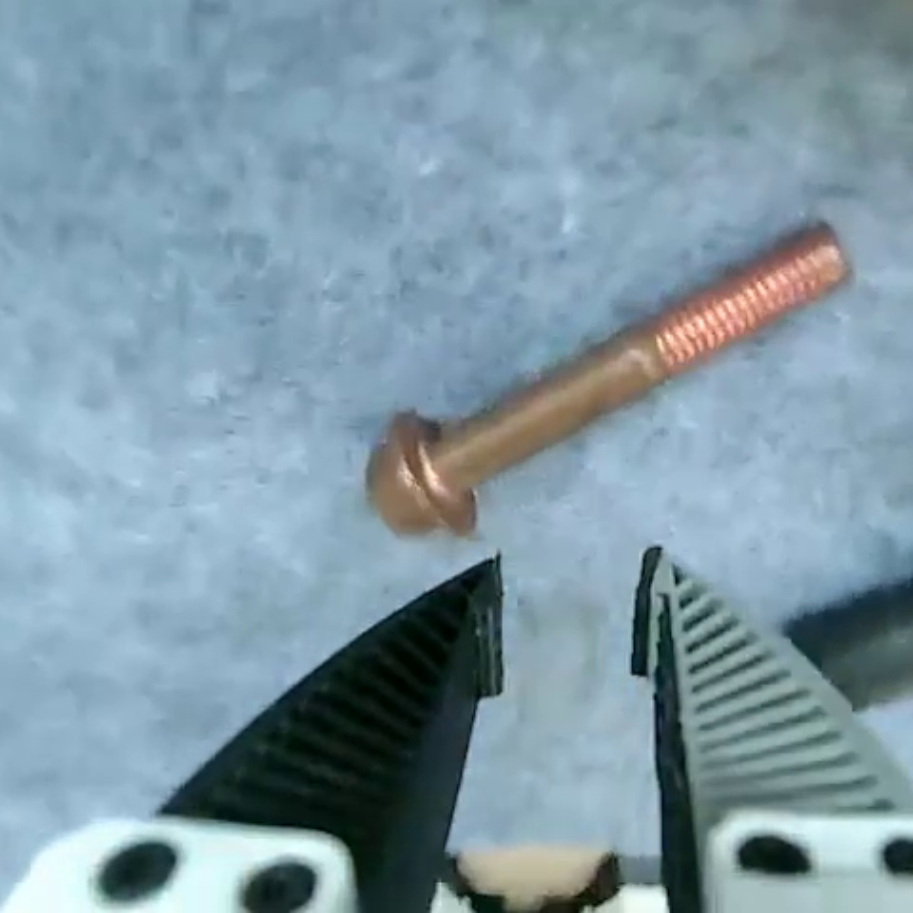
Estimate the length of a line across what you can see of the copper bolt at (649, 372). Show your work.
Real span ≈ 7.4 cm
Endpoints: (369, 502), (839, 285)
Span in the image = √((839 - 369)² + (502 - 285)²) = 518 px
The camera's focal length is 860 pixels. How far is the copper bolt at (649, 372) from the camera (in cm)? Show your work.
Depth = focal length · real span / span in the image = 860 · 7.4 / 518 = 12.3 cm
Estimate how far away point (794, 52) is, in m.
0.098
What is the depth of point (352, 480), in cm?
13.6
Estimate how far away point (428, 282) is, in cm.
11.6
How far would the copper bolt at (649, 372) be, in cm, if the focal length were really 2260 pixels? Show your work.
Depth = focal length · real span / span in the image = 2260 · 7.4 / 518 = 32.3 cm
